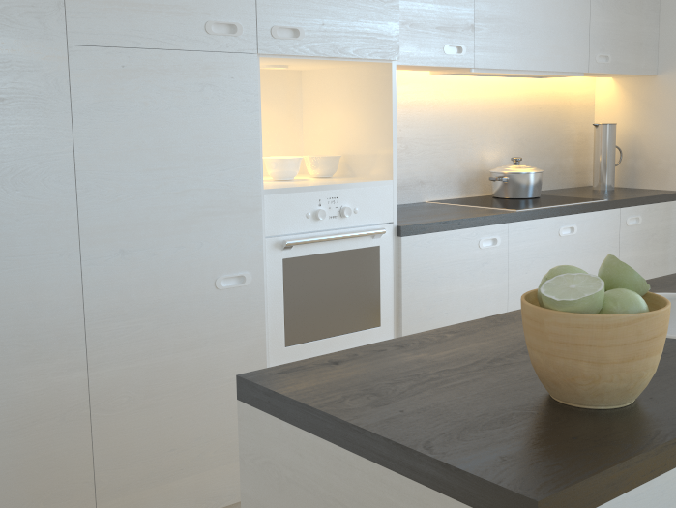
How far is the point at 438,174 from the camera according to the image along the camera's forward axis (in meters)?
4.06

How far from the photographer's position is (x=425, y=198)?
4.02 meters

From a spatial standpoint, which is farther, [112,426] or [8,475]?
[112,426]

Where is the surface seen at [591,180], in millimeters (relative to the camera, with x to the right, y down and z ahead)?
(1444, -419, 4809)

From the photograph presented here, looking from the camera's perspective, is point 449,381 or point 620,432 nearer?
point 620,432

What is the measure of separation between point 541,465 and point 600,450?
9 cm

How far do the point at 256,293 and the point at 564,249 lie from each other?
1608 millimetres

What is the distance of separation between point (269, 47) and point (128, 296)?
0.89m

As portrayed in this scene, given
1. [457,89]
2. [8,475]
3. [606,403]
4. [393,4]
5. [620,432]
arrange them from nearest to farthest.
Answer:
1. [620,432]
2. [606,403]
3. [8,475]
4. [393,4]
5. [457,89]

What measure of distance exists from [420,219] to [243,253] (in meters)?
0.88

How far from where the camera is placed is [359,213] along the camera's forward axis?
305 centimetres

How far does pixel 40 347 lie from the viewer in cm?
239

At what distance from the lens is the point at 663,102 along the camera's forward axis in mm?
4410

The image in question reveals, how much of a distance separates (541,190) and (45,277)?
8.30ft

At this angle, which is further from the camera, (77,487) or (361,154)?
(361,154)

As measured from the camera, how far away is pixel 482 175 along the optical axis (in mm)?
4245

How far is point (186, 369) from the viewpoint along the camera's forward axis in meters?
2.67

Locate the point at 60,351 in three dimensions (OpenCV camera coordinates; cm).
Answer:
(-77, 27, 242)

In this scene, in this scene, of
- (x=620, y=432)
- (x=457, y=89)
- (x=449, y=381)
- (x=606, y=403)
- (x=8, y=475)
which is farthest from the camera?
(x=457, y=89)

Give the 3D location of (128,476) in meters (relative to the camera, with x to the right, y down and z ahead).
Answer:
(-0.62, 0.66, 2.59)

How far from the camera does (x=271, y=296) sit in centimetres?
286

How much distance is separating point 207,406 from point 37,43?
119 cm

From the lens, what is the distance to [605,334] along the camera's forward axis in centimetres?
110
